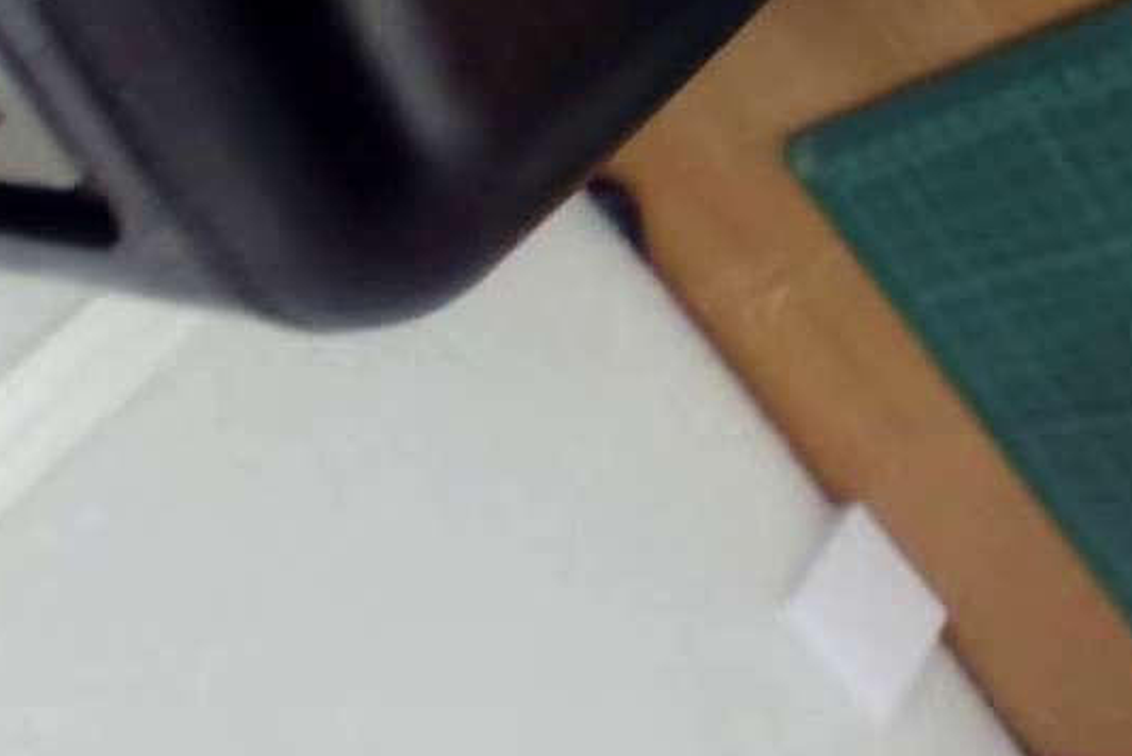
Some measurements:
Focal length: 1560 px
[request] How wide must the gripper open to fit around the white block at [869, 614]? [inches] Format: JSON
[reply] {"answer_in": 3.2}
[request] How far does the white block at [869, 614] lie from the point of view of this shot? [inches] Format: JSON
[reply] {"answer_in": 31.0}
